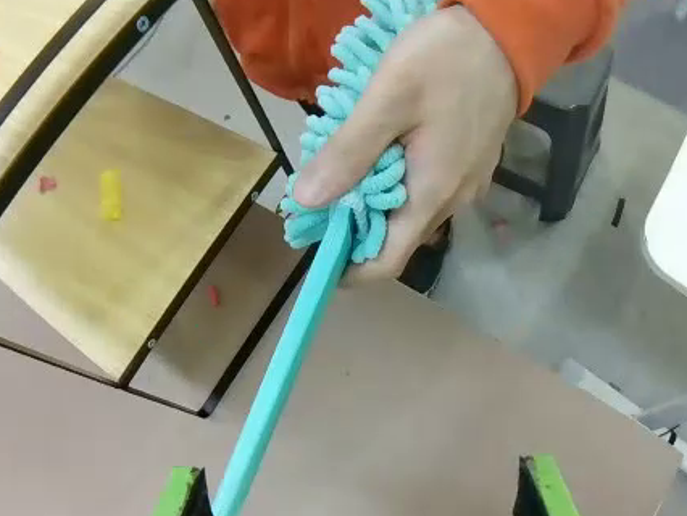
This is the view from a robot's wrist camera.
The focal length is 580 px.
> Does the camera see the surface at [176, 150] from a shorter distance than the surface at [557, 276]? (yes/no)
yes
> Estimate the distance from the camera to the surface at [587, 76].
Approximately 1.107 meters.
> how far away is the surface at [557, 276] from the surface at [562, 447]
Estimated: 1.016 meters.
